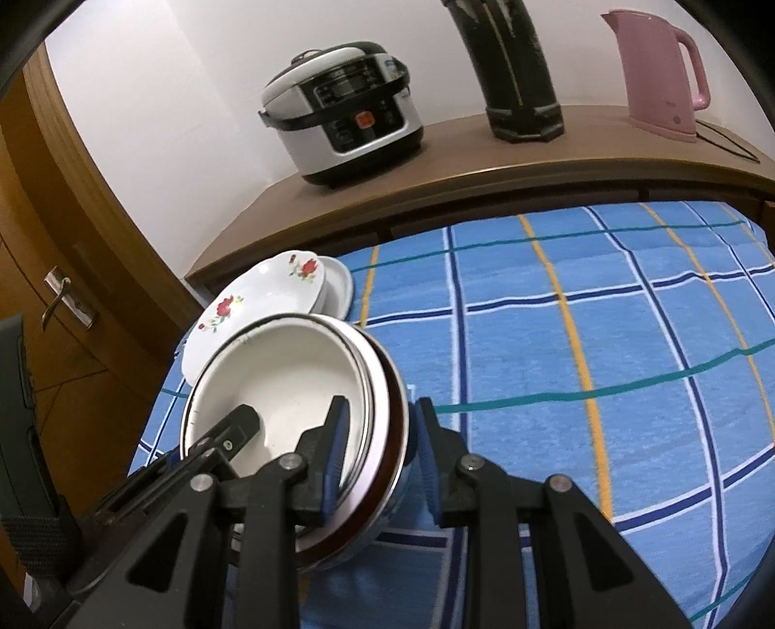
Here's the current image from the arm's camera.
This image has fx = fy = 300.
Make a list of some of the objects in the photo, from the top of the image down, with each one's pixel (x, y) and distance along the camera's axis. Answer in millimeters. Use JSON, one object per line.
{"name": "white black rice cooker", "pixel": [344, 112], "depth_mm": 294}
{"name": "white floral plate", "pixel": [291, 281], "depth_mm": 302}
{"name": "white saucer", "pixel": [337, 302], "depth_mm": 277}

